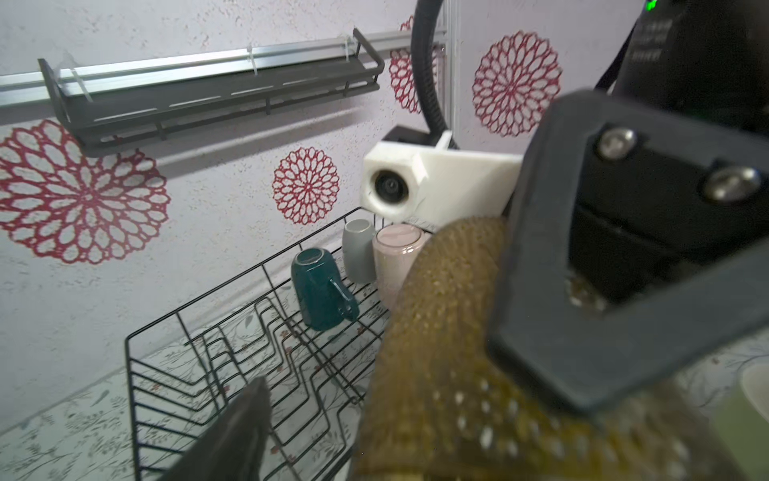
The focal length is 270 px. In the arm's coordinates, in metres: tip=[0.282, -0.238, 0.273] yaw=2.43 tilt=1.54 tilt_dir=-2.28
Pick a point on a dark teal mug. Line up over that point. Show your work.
Dark teal mug: pixel (327, 301)
Spot straight below the gripper: below the image
Offset right in the image ≈ -0.088 m
Offset up in the image ≈ 0.264 m
Image right, in the arm's axes = (cos(yaw), sin(yaw)) = (cos(2.43), sin(2.43)) = (-0.757, 0.653)
Image up, in the arm's axes = (-sin(yaw), cos(yaw)) = (-0.653, -0.757)
Move = offset right * image right + offset up * image up = -0.088 * (-0.757, 0.653) + 0.264 * (-0.653, -0.757) = (-0.106, -0.257) m
Goal = tip + move = (0.282, -0.238) + (-0.106, -0.257) = (0.176, -0.495) m
Distance to move = sqrt((-0.106)^2 + (-0.257)^2) = 0.278 m
Lined up to begin with (within 0.02 m)? 0.278 >= 0.02, so no
